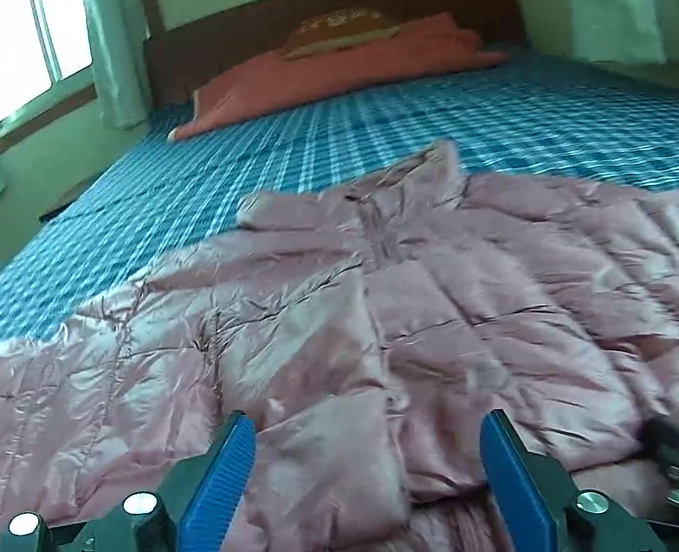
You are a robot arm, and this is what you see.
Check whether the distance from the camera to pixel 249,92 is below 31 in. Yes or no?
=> no
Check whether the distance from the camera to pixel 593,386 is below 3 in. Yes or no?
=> no
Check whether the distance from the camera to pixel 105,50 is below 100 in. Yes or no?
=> yes
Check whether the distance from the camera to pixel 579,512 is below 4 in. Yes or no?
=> yes
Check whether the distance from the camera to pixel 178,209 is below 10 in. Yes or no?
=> no
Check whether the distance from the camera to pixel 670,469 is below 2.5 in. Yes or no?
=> no
